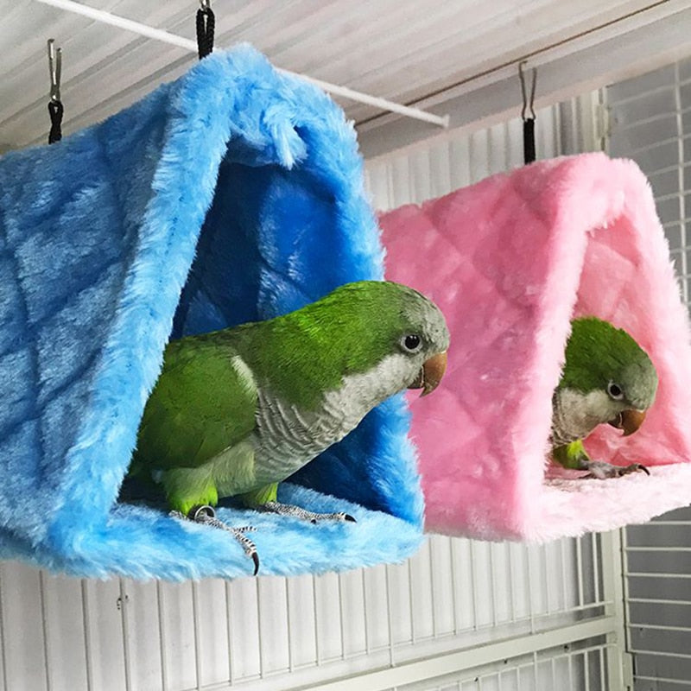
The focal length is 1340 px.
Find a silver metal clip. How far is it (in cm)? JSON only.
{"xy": [54, 69], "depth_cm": 65.4}
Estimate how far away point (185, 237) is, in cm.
50.6
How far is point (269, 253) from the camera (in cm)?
59.5
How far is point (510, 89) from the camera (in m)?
0.747
